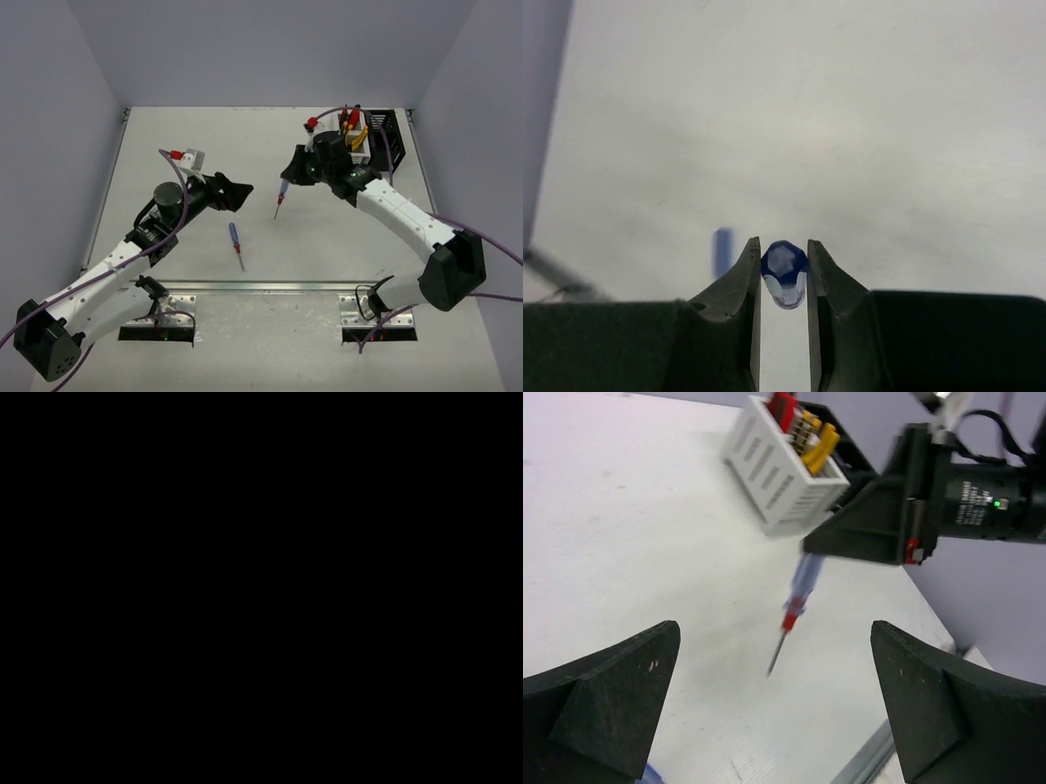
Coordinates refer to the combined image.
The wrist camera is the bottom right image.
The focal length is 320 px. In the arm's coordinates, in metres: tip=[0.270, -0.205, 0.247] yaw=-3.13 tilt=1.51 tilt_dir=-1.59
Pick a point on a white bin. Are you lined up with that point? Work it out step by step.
White bin: at (772, 474)
Spot straight below the gripper: (656, 729)
Error right in the picture ≈ 0.076 m
Error up in the picture ≈ 0.379 m
Picture right, in the arm's axes = (cos(yaw), sin(yaw)) = (cos(-3.13), sin(-3.13)) = (-1.000, -0.012)
Picture up, in the arm's axes = (-sin(yaw), cos(yaw)) = (0.012, -1.000)
Move = error right · picture right + error up · picture up = 0.076 · (-1.000, -0.012) + 0.379 · (0.012, -1.000) = (-0.071, -0.380) m
New position = tip + move = (0.270, -0.205) + (-0.071, -0.380) = (0.199, -0.585) m
Length of the move = √((-0.071)² + (-0.380)²) = 0.387 m
Lined up (within 0.02 m)? 0.387 ≥ 0.02, so no
